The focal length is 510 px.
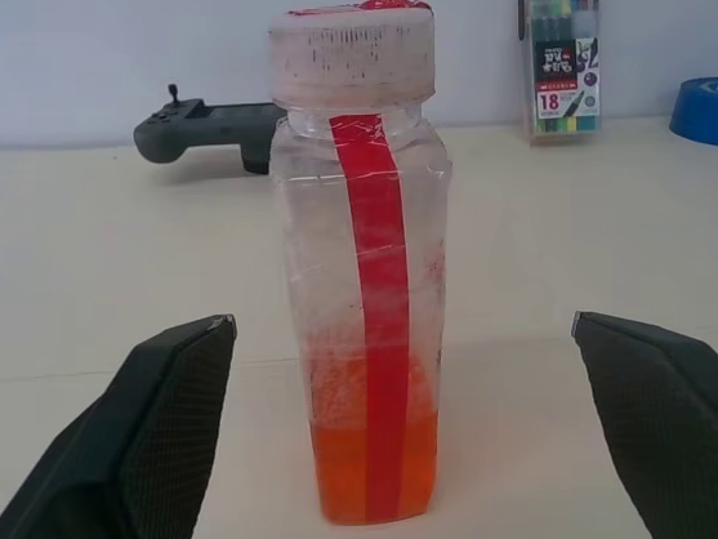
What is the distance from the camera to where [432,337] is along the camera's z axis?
0.461 feet

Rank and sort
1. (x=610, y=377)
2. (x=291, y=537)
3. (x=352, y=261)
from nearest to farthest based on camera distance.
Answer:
(x=610, y=377)
(x=352, y=261)
(x=291, y=537)

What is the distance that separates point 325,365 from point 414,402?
3.0 cm

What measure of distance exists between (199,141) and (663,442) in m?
0.432

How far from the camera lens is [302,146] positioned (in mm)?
116

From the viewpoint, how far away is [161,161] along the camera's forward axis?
44.4 cm

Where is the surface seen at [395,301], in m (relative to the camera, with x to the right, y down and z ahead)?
(0.009, 0.008, 0.130)

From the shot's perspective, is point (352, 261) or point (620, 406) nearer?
point (620, 406)

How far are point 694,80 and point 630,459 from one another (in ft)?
2.010

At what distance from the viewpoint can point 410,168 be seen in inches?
4.56

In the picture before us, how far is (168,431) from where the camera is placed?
6.9cm

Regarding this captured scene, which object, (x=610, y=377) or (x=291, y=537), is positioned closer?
(x=610, y=377)

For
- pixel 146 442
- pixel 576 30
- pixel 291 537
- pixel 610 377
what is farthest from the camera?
pixel 576 30

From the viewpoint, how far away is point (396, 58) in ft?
0.359

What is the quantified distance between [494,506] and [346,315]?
0.334 feet

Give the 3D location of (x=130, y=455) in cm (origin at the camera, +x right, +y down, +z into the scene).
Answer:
(-2.7, 2.3, 6.1)

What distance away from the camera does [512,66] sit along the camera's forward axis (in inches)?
21.88

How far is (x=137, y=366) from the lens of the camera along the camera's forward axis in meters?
0.074

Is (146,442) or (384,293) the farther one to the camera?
(384,293)

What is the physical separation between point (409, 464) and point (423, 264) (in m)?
0.071

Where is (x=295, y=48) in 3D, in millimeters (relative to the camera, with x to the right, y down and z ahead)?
(-13, -47, 109)

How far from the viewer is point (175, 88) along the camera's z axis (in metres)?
0.470

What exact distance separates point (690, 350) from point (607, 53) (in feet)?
1.918
